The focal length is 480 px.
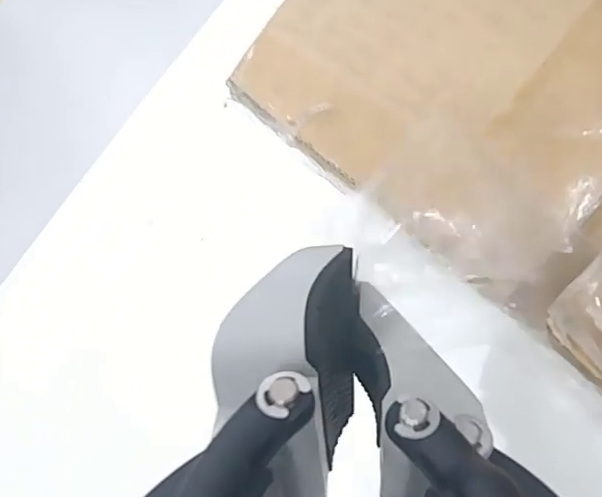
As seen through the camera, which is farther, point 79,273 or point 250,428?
point 79,273

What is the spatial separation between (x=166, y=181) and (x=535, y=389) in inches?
11.99

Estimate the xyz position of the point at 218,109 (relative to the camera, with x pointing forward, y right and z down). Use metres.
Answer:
(0.385, -0.063, -0.106)

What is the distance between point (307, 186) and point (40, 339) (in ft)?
0.88

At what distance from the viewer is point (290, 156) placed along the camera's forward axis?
0.35 metres

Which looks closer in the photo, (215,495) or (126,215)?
(215,495)

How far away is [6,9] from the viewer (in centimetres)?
174.2

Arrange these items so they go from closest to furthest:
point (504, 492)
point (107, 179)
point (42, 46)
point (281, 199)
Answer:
point (504, 492)
point (281, 199)
point (107, 179)
point (42, 46)

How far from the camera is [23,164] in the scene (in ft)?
4.89

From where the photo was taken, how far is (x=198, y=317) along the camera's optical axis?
0.35 meters

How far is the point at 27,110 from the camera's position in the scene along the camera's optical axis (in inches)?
60.73

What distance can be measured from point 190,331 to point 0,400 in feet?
0.68

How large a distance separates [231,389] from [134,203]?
0.34 m

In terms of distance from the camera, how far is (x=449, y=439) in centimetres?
7.8

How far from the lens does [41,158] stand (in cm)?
145.7

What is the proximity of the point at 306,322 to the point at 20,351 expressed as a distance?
411mm

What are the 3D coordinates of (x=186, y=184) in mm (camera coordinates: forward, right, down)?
(383, -87, -49)

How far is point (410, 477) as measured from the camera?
0.08 meters

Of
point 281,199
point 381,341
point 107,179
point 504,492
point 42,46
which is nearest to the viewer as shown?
point 504,492

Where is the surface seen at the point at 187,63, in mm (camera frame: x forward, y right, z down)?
(411, -92, -150)

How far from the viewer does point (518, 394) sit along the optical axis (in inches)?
9.62

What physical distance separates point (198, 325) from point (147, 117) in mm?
185

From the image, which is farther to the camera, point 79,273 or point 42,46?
point 42,46
